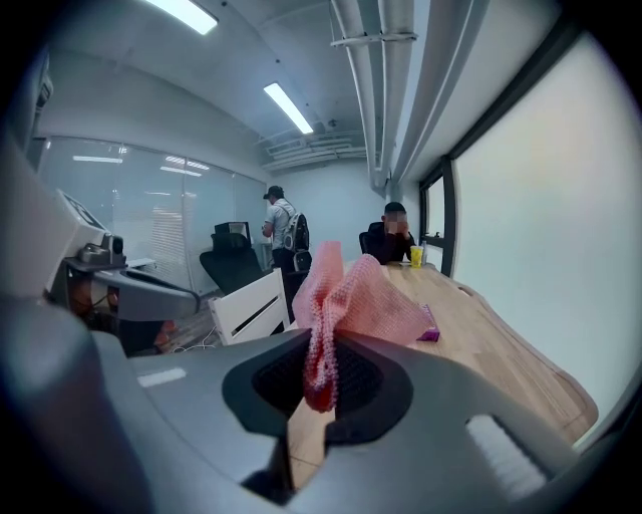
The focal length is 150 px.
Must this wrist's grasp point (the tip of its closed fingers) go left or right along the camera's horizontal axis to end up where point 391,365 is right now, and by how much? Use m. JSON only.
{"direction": "right", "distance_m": 0.039}

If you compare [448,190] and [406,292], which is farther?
[448,190]

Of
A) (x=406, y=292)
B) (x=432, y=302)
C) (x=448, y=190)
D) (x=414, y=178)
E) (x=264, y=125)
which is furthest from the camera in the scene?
(x=264, y=125)

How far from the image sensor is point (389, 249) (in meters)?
1.109

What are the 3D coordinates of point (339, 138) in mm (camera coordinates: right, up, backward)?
(350, 2453, -2763)

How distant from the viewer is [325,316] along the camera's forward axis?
0.321 feet

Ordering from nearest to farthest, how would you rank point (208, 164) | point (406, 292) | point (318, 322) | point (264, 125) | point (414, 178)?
point (318, 322) < point (406, 292) < point (414, 178) < point (208, 164) < point (264, 125)

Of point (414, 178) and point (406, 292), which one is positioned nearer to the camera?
point (406, 292)

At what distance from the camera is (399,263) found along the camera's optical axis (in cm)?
116.3

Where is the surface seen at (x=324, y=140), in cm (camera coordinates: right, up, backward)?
(2.9, 246.5, -285.3)

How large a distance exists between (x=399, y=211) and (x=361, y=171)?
2.518 meters

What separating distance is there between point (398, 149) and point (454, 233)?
1226mm

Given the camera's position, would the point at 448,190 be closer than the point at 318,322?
No

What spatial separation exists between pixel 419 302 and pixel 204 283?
3086 mm

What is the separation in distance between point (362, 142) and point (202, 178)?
10.541 feet

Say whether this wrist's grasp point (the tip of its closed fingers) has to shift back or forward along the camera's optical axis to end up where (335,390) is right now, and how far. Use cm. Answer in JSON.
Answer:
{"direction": "back", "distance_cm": 2.8}

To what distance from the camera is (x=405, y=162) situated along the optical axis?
1.775 metres

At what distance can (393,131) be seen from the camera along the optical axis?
1.126m

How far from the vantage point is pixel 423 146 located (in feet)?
3.394

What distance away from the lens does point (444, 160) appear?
1.075 meters

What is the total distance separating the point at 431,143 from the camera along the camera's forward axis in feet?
3.075

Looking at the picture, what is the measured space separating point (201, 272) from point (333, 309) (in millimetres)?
3045

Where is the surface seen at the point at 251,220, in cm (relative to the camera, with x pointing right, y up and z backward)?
(-174.1, 78.3, -340.8)

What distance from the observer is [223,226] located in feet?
6.883

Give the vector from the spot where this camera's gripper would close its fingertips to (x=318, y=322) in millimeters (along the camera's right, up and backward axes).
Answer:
(4, 6, 10)

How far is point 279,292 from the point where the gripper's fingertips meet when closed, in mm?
576

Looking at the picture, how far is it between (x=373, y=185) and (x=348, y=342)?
341.0 centimetres
